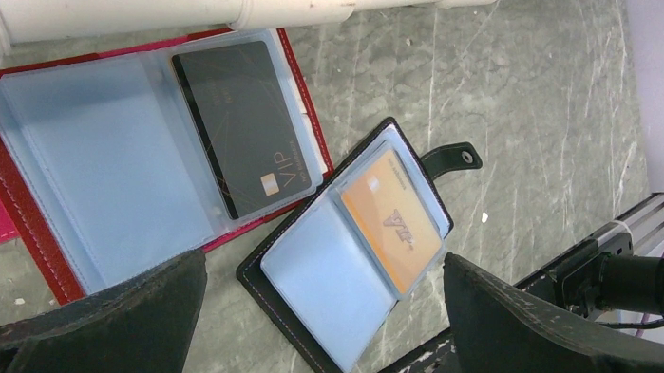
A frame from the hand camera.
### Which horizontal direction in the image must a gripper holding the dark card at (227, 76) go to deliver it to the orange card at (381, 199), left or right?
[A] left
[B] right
B

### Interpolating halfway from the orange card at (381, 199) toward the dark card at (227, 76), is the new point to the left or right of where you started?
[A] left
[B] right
A

